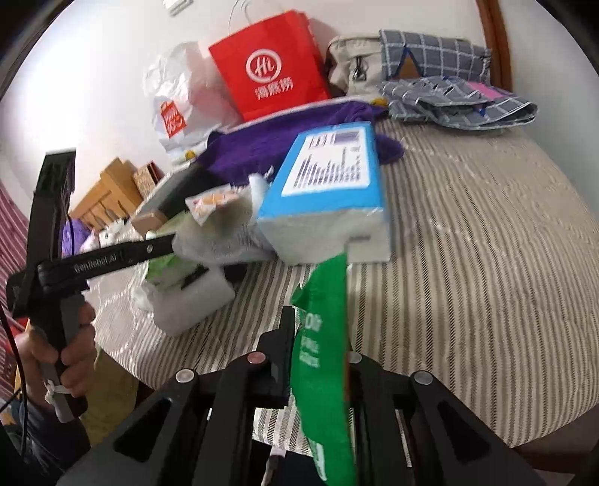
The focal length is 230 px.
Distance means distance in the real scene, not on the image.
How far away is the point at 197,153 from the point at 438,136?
22.16 inches

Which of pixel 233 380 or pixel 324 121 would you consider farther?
pixel 324 121

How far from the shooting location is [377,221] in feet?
0.458

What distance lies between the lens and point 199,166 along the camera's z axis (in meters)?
0.302

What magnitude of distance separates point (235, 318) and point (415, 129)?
14.40 inches

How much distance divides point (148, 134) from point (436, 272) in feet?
3.323

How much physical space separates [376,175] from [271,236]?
0.288 ft

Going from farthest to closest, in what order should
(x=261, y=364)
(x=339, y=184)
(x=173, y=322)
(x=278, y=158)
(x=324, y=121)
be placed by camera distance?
(x=324, y=121) → (x=278, y=158) → (x=173, y=322) → (x=339, y=184) → (x=261, y=364)

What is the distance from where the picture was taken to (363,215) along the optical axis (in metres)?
0.138

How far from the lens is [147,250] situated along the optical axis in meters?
0.145

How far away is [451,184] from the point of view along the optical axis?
0.665ft

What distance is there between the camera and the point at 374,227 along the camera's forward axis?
144 millimetres

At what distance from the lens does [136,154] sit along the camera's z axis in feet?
2.468

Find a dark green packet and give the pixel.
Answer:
[322,337]

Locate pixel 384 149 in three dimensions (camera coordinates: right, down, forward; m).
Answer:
(0.097, -0.128, 0.248)

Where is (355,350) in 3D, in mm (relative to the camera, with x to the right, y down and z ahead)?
(34, 63, 140)

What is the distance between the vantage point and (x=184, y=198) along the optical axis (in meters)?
0.276

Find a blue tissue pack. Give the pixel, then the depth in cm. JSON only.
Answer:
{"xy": [329, 187], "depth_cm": 15.3}

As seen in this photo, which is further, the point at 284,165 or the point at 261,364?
the point at 284,165
